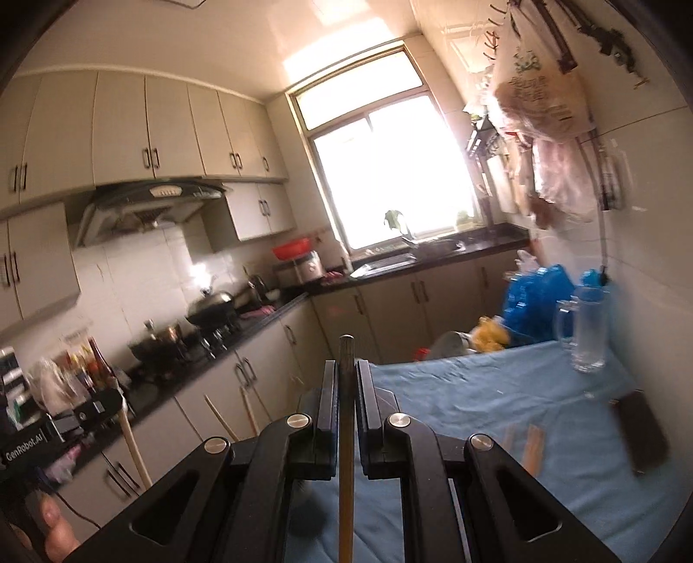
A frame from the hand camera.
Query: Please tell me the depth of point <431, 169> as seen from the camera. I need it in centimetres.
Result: Its depth is about 181.8 centimetres.
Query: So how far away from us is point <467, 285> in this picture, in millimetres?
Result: About 1398 millimetres.
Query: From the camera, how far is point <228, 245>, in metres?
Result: The depth is 1.701 metres.
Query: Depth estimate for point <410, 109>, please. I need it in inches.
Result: Estimated at 67.0 inches.
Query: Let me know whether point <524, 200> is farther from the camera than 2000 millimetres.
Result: nope
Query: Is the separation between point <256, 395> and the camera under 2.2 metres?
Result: yep
